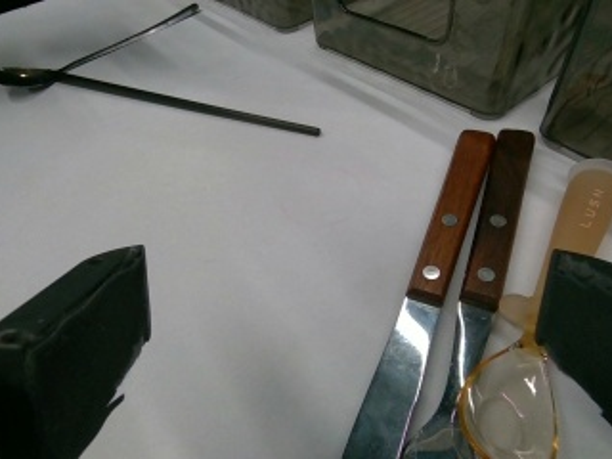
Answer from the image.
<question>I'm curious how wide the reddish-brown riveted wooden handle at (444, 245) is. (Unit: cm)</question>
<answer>About 1.3 centimetres, judging by the image.</answer>
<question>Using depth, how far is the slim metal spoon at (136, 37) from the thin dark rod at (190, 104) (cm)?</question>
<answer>That's roughly 14.3 centimetres.</answer>
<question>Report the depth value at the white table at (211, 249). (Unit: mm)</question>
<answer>Approximately 184 millimetres.</answer>
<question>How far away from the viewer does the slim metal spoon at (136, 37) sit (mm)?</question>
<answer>About 356 millimetres.</answer>
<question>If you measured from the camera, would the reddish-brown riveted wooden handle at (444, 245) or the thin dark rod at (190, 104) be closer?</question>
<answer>The nearer one is the reddish-brown riveted wooden handle.</answer>
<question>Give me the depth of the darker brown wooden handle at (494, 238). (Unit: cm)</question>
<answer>That's 15.5 centimetres.</answer>
